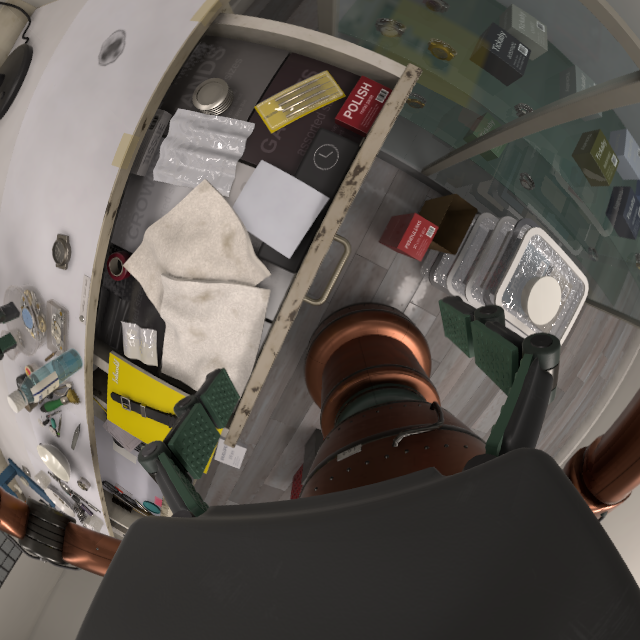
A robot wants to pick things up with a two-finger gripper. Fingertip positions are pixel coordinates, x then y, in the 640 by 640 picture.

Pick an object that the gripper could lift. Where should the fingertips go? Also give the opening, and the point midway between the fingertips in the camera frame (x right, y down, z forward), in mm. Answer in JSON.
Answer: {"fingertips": [[49, 246], [78, 256]], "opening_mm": 73, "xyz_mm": [-338, -90, 255]}

